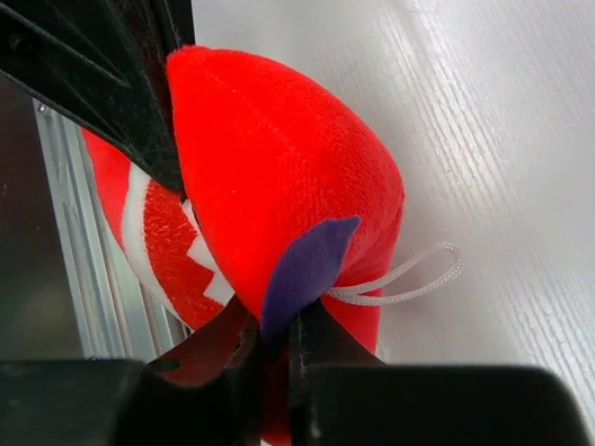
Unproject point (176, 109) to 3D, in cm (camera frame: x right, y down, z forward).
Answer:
(-3.6, -3.3, 13.0)

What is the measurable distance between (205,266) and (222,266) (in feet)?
0.128

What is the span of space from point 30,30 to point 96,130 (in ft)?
0.124

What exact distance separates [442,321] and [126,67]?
0.224 meters

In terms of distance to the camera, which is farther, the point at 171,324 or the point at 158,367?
the point at 171,324

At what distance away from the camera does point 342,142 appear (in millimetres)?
123

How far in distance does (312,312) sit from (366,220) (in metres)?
0.033

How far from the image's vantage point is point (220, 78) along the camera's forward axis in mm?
128

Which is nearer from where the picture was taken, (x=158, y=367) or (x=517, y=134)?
(x=158, y=367)

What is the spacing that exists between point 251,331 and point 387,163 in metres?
0.072

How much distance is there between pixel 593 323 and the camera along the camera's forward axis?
0.802ft

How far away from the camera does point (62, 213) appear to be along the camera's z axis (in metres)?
0.397

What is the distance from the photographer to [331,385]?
0.033 metres

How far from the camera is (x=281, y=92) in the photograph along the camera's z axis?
5.05 inches

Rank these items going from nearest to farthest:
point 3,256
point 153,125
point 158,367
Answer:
point 158,367
point 153,125
point 3,256

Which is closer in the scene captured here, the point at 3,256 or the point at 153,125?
the point at 153,125

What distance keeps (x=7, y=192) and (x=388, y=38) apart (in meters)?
0.377

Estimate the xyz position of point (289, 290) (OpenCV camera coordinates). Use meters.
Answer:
(-0.002, 0.016, 0.107)

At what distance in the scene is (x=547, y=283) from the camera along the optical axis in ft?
0.836

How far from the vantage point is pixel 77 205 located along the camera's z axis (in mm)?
392

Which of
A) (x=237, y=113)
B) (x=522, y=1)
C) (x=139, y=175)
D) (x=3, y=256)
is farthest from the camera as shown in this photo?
(x=3, y=256)

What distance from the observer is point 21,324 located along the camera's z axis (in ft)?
1.316

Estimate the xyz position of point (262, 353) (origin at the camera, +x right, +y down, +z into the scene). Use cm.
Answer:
(-0.8, 2.8, 9.7)
